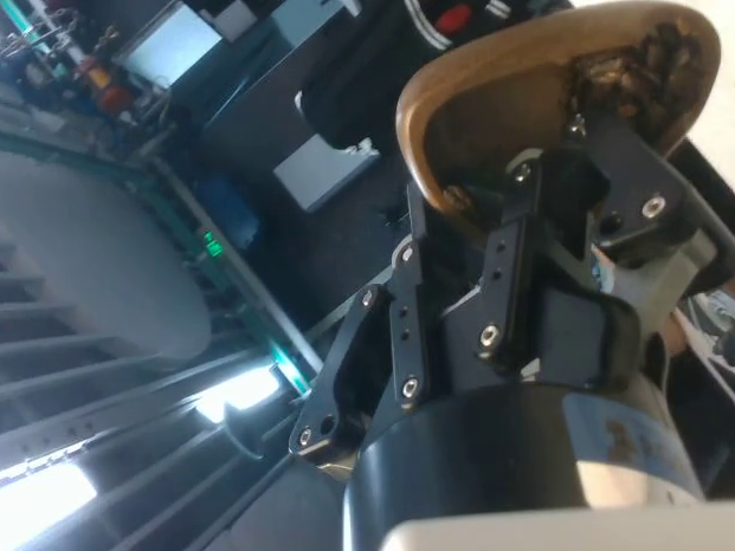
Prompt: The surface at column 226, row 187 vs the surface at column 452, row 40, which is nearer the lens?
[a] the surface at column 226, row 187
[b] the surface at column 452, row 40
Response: b

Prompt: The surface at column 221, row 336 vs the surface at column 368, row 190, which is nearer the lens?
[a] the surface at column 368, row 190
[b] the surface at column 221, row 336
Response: b

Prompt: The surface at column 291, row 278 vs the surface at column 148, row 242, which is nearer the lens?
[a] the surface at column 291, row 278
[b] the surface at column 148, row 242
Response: b

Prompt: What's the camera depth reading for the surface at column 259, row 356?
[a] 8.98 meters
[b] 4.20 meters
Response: b

